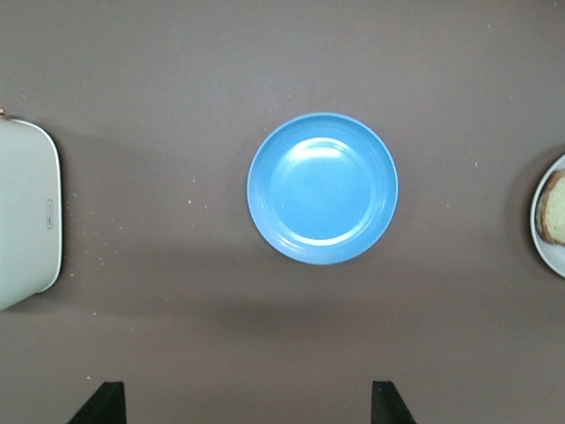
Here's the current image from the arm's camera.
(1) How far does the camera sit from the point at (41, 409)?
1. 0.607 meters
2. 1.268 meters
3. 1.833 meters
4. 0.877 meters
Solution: 1
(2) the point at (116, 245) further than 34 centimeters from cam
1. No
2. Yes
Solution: 2
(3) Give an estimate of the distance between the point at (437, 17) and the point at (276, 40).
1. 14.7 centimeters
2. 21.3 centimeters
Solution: 2
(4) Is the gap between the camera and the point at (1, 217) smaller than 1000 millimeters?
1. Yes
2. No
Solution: 1
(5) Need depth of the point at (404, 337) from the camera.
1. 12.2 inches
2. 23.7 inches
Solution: 2
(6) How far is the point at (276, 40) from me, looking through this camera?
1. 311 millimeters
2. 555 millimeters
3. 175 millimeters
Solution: 2
